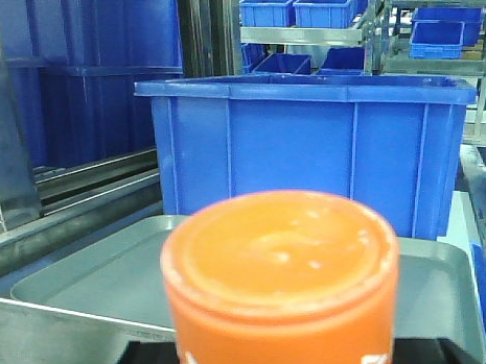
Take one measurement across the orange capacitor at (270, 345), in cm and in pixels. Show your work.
Real size ≈ 4.0 cm
Edge pixels: (176, 345), (392, 345)
Size in the image = 392 - 176 = 216 px
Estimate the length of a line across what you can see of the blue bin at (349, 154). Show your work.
Real size ≈ 32.8 cm
Edge pixels: (155, 147), (458, 159)
Size in the image = sqrt((458 - 155)^2 + (159 - 147)^2) = 303 px
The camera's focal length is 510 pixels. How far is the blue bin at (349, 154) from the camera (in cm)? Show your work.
Distance = focal length * real size / size in the image = 510 * 32.8 / 303 = 55.2 cm
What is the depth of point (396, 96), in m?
0.493
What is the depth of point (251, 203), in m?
0.111
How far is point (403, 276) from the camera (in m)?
0.485
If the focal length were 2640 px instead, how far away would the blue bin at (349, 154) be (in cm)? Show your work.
Distance = focal length * real size / size in the image = 2640 * 32.8 / 303 = 285.8 cm
